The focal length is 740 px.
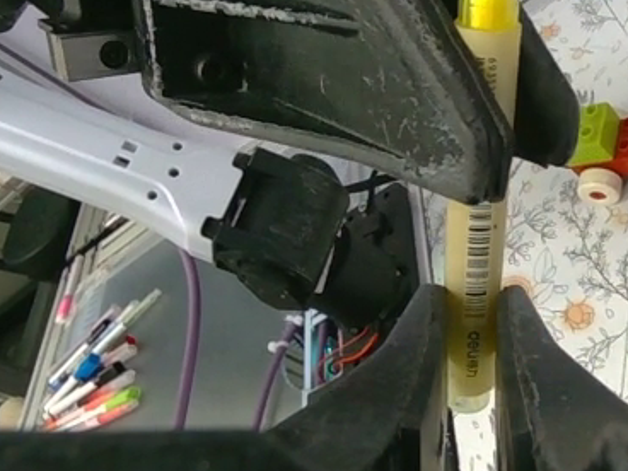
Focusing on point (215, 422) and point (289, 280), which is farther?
point (215, 422)

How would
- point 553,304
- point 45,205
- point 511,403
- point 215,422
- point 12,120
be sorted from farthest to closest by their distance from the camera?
1. point 45,205
2. point 215,422
3. point 12,120
4. point 553,304
5. point 511,403

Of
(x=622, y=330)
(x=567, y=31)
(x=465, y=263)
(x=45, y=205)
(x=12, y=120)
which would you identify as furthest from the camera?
(x=45, y=205)

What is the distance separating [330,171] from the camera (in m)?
0.486

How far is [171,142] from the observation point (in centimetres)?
47.6

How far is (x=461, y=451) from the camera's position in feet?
1.451

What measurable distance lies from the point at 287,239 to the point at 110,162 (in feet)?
0.369

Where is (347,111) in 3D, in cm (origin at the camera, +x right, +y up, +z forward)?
(0.7, 2.3, 13.8)

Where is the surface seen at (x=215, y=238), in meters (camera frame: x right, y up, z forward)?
(-0.054, -0.001, 0.456)

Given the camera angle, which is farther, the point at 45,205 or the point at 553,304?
the point at 45,205

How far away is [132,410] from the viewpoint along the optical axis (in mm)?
754

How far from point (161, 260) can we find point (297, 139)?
0.743 metres

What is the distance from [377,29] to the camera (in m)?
0.124

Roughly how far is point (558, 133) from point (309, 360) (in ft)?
1.605

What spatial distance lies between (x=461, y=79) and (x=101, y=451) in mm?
89

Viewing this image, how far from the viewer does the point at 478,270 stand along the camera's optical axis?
12.8 centimetres

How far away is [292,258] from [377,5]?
34.4 centimetres

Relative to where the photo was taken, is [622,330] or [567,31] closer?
[622,330]

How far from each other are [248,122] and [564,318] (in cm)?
33.2

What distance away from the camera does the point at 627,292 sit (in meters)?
0.404

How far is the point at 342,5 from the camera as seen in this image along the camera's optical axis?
5.13 inches

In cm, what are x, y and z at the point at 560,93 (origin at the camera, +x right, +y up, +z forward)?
(4.0, 2.4, 11.6)

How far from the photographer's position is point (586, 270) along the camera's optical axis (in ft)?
1.426
